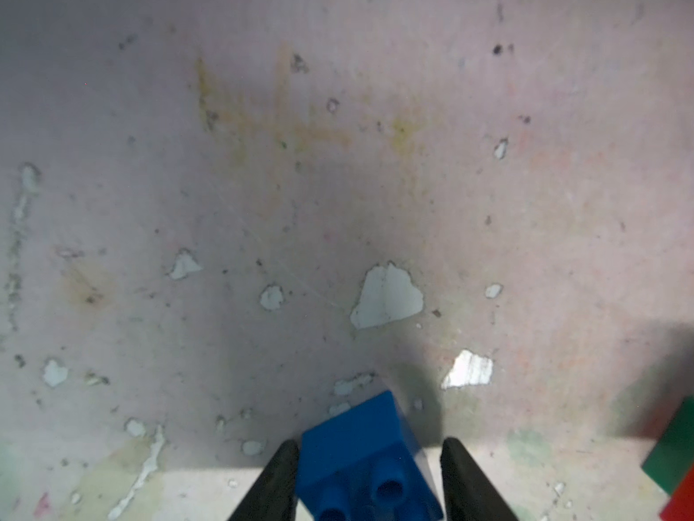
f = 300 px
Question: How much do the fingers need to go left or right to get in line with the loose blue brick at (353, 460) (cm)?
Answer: 0.4 cm left

